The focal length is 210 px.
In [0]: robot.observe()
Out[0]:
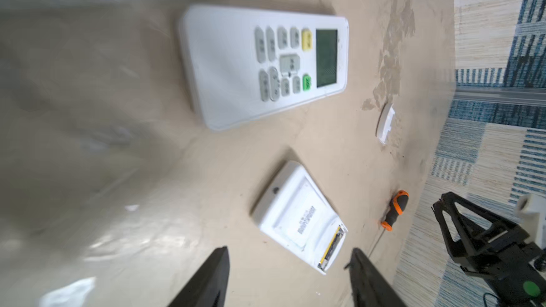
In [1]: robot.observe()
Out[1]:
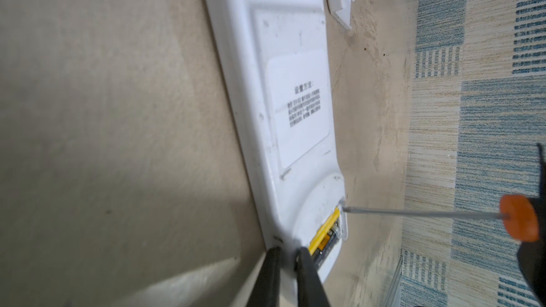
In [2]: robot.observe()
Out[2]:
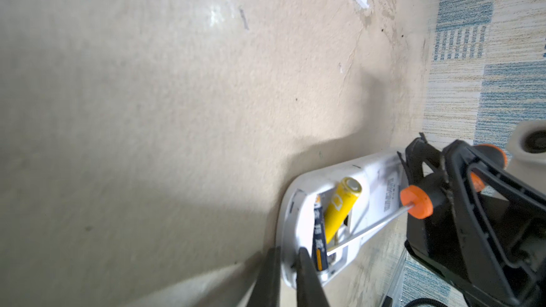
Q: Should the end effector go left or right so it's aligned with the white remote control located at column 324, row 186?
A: For the white remote control located at column 324, row 186, it's right.
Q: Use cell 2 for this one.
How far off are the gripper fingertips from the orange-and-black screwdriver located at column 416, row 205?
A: Roughly 8.9 cm.
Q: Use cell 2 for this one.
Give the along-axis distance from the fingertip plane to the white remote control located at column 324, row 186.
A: Around 2.0 cm forward.
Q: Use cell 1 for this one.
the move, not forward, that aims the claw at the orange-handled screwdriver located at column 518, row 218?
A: Go 9.9 cm to the right and 2.0 cm up.
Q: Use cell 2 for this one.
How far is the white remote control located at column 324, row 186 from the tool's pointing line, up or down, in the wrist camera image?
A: Nudge it 2.3 cm up.
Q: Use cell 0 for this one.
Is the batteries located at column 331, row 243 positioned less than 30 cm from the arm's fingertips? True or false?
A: True.
